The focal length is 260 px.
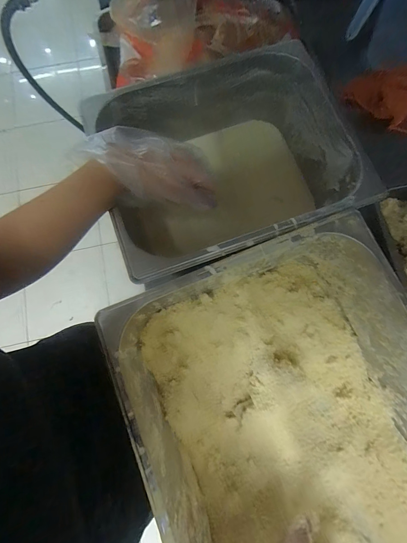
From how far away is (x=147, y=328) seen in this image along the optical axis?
328 mm

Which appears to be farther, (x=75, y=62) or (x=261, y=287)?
(x=75, y=62)

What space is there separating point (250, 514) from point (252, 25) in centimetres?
71.4

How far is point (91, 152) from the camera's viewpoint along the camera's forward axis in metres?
0.254

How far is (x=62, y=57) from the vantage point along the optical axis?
5.780ft

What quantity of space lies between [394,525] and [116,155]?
57.5cm

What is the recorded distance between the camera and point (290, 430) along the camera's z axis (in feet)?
1.232

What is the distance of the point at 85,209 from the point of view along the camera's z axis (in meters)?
0.297

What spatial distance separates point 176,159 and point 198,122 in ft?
0.579

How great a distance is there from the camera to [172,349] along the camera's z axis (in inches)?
13.53

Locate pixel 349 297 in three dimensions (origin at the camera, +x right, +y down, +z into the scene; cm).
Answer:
(19.8, 3.5, 35.3)

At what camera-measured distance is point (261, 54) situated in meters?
0.348

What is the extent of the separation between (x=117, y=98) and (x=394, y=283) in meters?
0.407

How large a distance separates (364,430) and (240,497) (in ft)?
0.633

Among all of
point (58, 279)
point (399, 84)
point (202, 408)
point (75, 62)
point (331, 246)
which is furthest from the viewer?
point (75, 62)

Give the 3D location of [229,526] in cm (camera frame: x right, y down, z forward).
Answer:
(3.1, 31.0, 32.4)

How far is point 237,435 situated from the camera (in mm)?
366

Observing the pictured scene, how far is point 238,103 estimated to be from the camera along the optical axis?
40.6cm

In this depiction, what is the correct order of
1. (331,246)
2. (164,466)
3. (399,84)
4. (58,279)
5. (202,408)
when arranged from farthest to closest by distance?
(58,279)
(399,84)
(202,408)
(331,246)
(164,466)

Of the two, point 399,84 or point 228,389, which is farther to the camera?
point 399,84

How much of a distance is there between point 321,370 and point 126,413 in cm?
28.1

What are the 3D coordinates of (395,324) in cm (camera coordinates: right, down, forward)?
(22.0, 6.0, 29.7)
